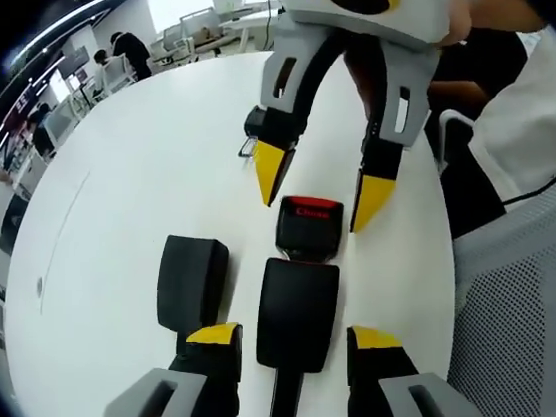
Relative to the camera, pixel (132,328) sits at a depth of 14.1 centimeters.
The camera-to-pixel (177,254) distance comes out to 14.6 centimeters.
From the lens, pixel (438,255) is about 15.5 centimeters away.
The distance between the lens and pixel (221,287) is 14.9 centimeters.
